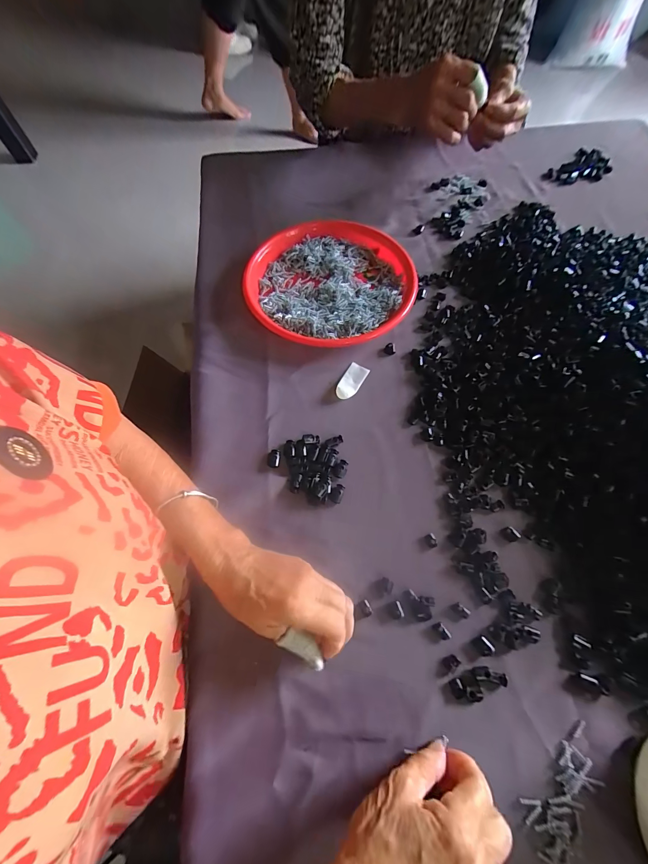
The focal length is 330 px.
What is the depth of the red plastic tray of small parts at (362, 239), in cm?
47.0
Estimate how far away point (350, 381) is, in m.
0.420
